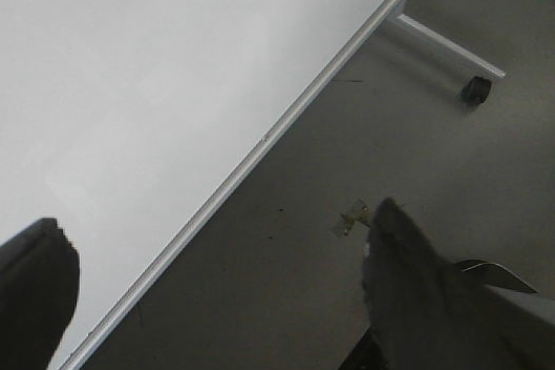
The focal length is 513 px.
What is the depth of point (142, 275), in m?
0.475
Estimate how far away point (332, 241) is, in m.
1.142
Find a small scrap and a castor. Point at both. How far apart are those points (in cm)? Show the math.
Small scrap: at (353, 217), depth ≈ 115.8 cm
Castor: at (479, 89), depth ≈ 120.3 cm
Gap across the image ≈ 42.0 cm
Depth gap = 120.3 − 115.8 = 4.5 cm
Total distance = √(gap across the image² + depth gap²) = √(42.0² + 4.5²) = 42.2 cm
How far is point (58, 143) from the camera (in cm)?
38.4
